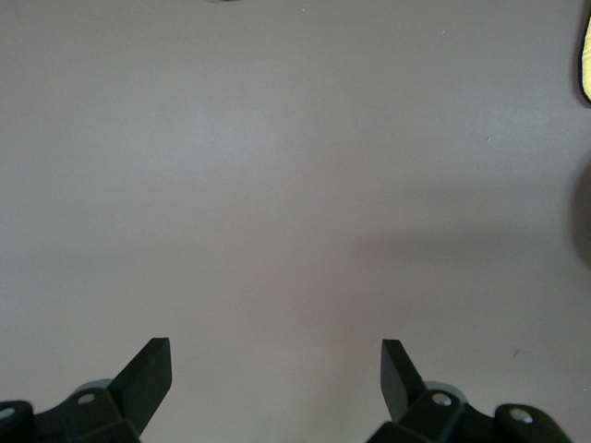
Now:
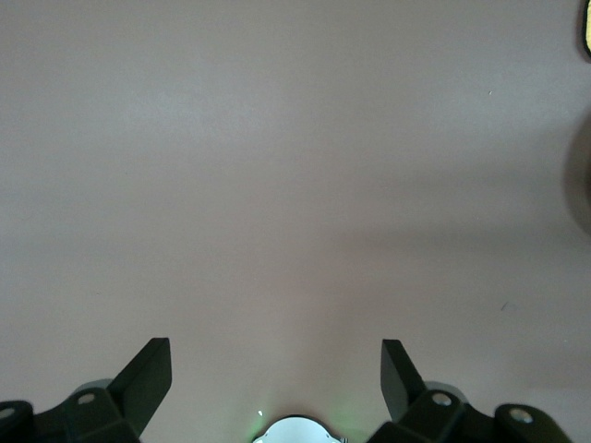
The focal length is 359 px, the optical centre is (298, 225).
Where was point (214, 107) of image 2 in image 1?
[217, 157]
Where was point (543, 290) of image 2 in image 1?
[554, 334]
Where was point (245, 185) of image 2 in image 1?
[247, 232]
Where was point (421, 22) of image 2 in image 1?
[417, 72]
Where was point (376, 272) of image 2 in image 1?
[380, 316]
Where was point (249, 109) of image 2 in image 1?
[251, 158]
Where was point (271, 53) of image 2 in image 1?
[271, 104]
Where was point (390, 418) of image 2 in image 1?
on the gripper
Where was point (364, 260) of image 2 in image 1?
[367, 305]
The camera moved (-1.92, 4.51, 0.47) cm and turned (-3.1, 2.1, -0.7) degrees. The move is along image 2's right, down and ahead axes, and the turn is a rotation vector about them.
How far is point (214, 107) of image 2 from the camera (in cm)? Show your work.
Match in image 1: (217, 157)
Lens distortion: small
With the camera's turn undone = (217, 157) rotated by (3.1, -2.1, 0.7) degrees = (203, 135)
Disparity in y = 135 - 107 = 28 px
Pixels from centre = 135 - 225 = -90 px
Depth = (focal length * move down - pixels from centre * move ahead) / disparity = (359 * 4.51 - (-90) * 0.47) / 28 = (1619.09 - (-42.3)) / 28 = 1661.39 / 28 = 59.3 cm
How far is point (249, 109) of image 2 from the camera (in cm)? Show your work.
Match in image 1: (251, 158)
Lens distortion: small
With the camera's turn undone = (251, 158) rotated by (3.1, -2.1, 0.7) degrees = (238, 137)
Disparity in y = 137 - 109 = 28 px
Pixels from centre = 137 - 225 = -88 px
Depth = (focal length * move down - pixels from centre * move ahead) / disparity = (359 * 4.51 - (-88) * 0.47) / 28 = (1619.09 - (-41.36)) / 28 = 1660.45 / 28 = 59.3 cm
